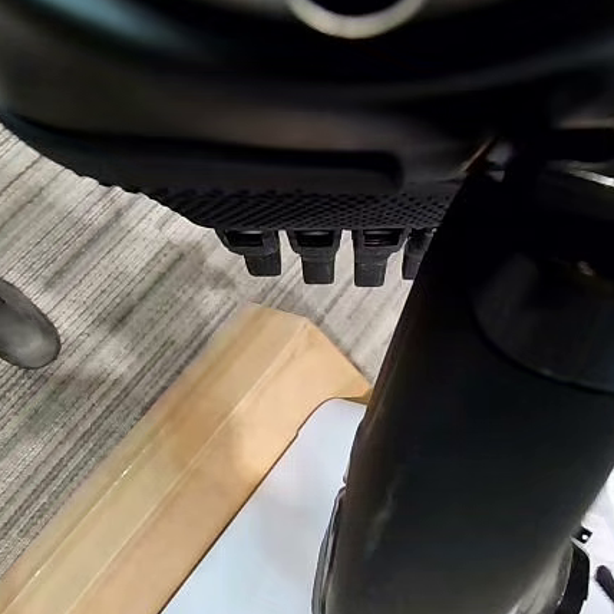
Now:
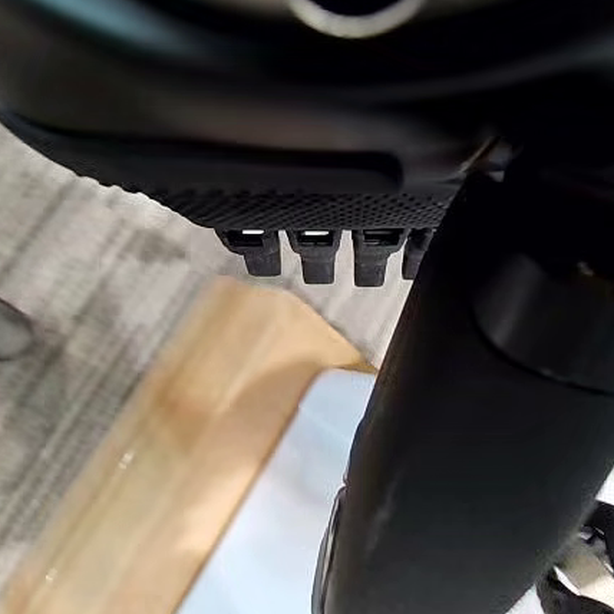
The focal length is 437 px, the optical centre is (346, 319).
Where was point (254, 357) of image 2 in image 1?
[264, 378]
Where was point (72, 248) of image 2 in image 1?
[121, 262]
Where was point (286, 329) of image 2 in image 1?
[300, 354]
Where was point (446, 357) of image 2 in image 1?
on the gripper
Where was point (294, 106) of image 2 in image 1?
on the gripper
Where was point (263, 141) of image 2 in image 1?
on the gripper
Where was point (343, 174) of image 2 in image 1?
on the gripper
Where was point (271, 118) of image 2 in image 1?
on the gripper
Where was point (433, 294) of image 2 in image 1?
on the gripper
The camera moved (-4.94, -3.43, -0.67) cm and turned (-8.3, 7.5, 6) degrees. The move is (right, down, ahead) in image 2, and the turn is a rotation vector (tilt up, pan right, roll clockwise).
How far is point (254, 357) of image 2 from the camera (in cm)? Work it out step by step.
Same point in image 1: (264, 378)
Lens distortion: small
With the camera's turn undone = (264, 378) rotated by (8.3, -7.5, -6) degrees = (208, 327)
Shift in x = 208 - 254 = -46 px
Pixels from centre = 208 - 346 = -138 px
Depth = (focal length · move right - pixels from centre · move ahead) / shift = (437 · (-4.94) - (-138) · (-0.67)) / (-46) = (-2158.78 - 92.46) / (-46) = -2251.24 / (-46) = 48.9 cm
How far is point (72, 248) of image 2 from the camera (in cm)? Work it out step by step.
Same point in image 1: (121, 262)
Lens distortion: small
With the camera's turn undone = (121, 262) rotated by (8.3, -7.5, -6) degrees = (26, 218)
Shift in x = 26 - 72 = -46 px
Pixels from centre = 26 - 346 = -320 px
Depth = (focal length · move right - pixels from centre · move ahead) / shift = (437 · (-4.94) - (-320) · (-0.67)) / (-46) = (-2158.78 - 214.4) / (-46) = -2373.18 / (-46) = 51.6 cm
